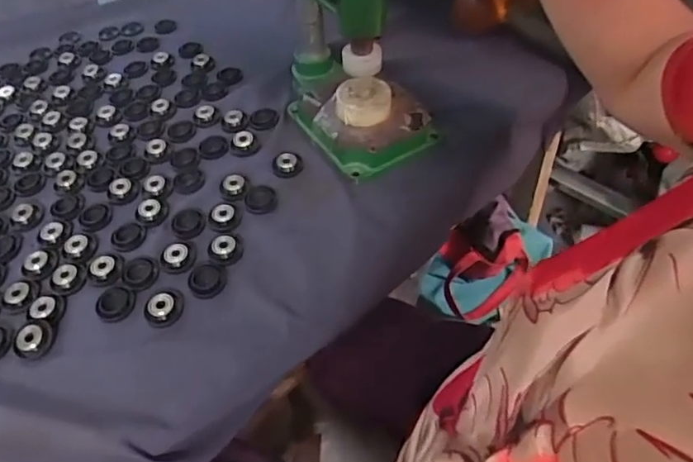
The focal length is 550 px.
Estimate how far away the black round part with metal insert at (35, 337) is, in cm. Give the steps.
Endpoints: (13, 339), (54, 339)
True span ≈ 3.4 cm
Span in the image = 54 − 13 = 41 px
Distance from the camera = focal length × true span ÷ span in the image = 550 × 3.4 ÷ 41 = 45.6 cm
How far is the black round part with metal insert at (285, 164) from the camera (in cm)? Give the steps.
Endpoints: (272, 165), (303, 165)
True span ≈ 3.3 cm
Span in the image = 303 − 272 = 31 px
Distance from the camera = focal length × true span ÷ span in the image = 550 × 3.3 ÷ 31 = 58.5 cm
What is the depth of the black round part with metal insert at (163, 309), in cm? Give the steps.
Endpoints: (144, 308), (183, 308)
True span ≈ 3.3 cm
Span in the image = 183 − 144 = 39 px
Distance from the camera = focal length × true span ÷ span in the image = 550 × 3.3 ÷ 39 = 46.5 cm
